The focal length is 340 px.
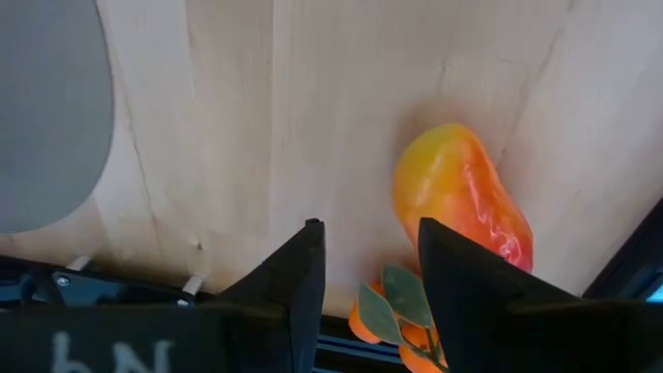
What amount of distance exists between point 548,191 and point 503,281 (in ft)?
0.576

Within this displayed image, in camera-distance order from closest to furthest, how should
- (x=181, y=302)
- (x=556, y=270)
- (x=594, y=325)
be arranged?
(x=594, y=325) → (x=556, y=270) → (x=181, y=302)

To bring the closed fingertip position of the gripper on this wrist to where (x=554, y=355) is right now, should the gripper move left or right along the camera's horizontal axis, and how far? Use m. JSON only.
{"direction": "right", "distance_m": 0.024}

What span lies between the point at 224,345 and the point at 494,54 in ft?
0.611

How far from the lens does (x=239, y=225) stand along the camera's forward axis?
0.829ft

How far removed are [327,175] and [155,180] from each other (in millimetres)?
125

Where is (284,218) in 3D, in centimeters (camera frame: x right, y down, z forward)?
(-3.3, 2.4, 24.4)

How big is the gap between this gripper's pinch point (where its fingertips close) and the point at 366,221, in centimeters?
13.0

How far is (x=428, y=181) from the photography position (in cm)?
17.1

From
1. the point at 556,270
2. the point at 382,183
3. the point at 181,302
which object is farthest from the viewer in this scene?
the point at 181,302

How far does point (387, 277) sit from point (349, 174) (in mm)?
83

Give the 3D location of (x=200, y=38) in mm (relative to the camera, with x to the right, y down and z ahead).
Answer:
(-72, -81, 185)

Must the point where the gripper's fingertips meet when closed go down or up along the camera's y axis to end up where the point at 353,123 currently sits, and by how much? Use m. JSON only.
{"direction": "up", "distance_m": 0.055}

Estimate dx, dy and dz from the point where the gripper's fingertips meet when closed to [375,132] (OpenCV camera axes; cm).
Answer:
(1.7, -5.1, 9.3)

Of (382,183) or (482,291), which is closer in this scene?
(482,291)

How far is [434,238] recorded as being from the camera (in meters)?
0.093

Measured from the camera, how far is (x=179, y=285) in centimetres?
29.7

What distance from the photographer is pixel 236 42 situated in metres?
0.184

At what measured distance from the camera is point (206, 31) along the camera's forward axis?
18.2 centimetres

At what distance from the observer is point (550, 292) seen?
0.210ft

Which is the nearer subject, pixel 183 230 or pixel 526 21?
pixel 526 21

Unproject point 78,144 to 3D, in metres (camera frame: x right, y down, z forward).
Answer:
(-0.174, -0.028, 0.230)

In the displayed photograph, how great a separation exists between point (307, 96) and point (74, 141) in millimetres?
168

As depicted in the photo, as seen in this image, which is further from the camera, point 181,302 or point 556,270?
point 181,302

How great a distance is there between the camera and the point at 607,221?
21.6 centimetres

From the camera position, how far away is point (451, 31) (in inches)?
6.67

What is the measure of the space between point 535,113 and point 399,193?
0.089 m
